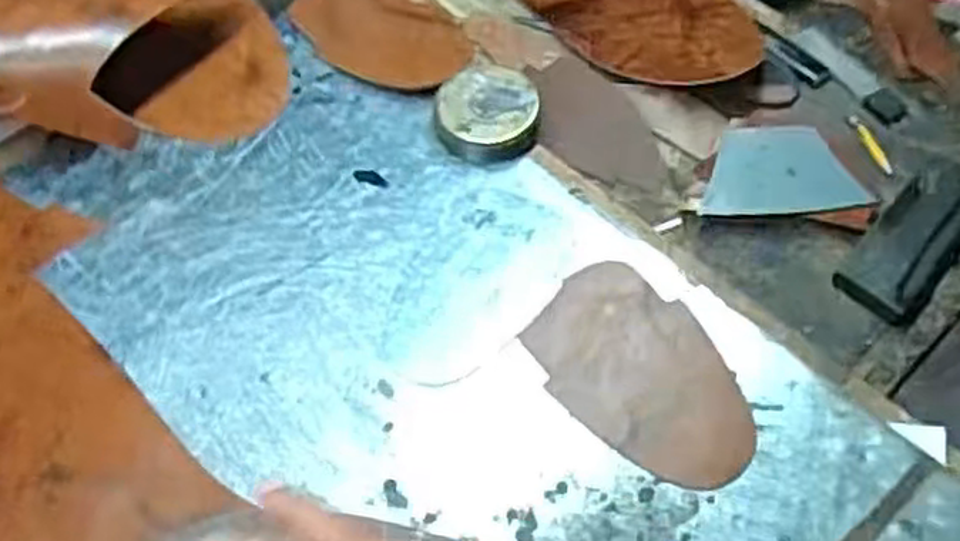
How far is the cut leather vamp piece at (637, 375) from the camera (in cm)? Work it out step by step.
Edges: (554, 297), (749, 463)
Physical size ≈ 16.0 cm
Size in pixels = √((749 − 554)² + (463 − 297)²) = 256 px
Focal length ≈ 990 px
Distance = focal length × physical size ÷ size in pixels = 990 × 16.0 ÷ 256 = 61.9 cm
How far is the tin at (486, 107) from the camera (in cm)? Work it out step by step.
Edges: (432, 113), (540, 113)
Physical size ≈ 8.0 cm
Size in pixels = 540 − 432 = 108 px
Distance = focal length × physical size ÷ size in pixels = 990 × 8.0 ÷ 108 = 73.3 cm
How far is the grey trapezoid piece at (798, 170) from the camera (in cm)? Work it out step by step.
Edges: (698, 206), (878, 199)
Physical size ≈ 13.1 cm
Size in pixels = √((878 − 698)² + (206 − 199)²) = 180 px
Distance = focal length × physical size ÷ size in pixels = 990 × 13.1 ÷ 180 = 72.0 cm
